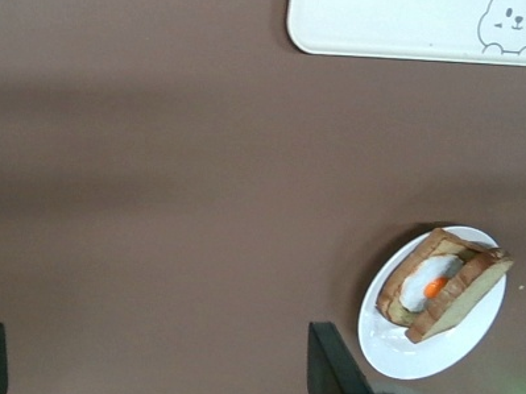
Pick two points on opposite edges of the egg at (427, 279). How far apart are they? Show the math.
Real span: about 8.3 cm
Edges: (403, 306), (450, 255)
Span in the image = sqrt((450 - 403)^2 + (306 - 255)^2) = 69 px
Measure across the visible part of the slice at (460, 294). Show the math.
Real span: about 14.7 cm
Edges: (416, 342), (502, 251)
Span in the image = sqrt((502 - 416)^2 + (342 - 251)^2) = 125 px
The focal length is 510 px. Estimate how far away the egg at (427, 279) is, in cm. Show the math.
Depth = focal length * real span / span in the image = 510 * 8.3 / 69 = 61.3 cm
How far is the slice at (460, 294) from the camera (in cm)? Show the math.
Depth = focal length * real span / span in the image = 510 * 14.7 / 125 = 60.0 cm
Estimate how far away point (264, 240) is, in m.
0.583
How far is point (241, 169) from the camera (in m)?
0.549
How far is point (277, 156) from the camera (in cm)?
55.7
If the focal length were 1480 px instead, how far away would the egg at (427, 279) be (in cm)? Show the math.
Depth = focal length * real span / span in the image = 1480 * 8.3 / 69 = 178.0 cm
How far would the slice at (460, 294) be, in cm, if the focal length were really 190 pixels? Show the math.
Depth = focal length * real span / span in the image = 190 * 14.7 / 125 = 22.3 cm
